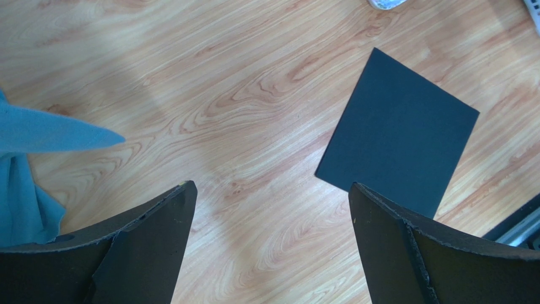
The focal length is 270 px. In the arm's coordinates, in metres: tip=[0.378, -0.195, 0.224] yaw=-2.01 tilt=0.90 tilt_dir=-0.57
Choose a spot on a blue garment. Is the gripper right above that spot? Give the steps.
Blue garment: pixel (36, 131)
Going straight down, the gripper lands at: (247, 171)
Gap right in the picture ≈ -0.138 m
Gap up in the picture ≈ 0.031 m
Picture right, in the arm's axes = (cos(yaw), sin(yaw)) = (cos(-2.01), sin(-2.01)) = (-0.425, -0.905)
Picture up, in the arm's axes = (-sin(yaw), cos(yaw)) = (0.905, -0.425)
Move = gap right * picture right + gap up * picture up = -0.138 * (-0.425, -0.905) + 0.031 * (0.905, -0.425) = (0.087, 0.112) m
New position = tip + move = (0.378, -0.195) + (0.087, 0.112) = (0.465, -0.083) m
Length of the move = sqrt(0.087^2 + 0.112^2) = 0.142 m
Lined up (within 0.02 m)? 0.142 >= 0.02, so no
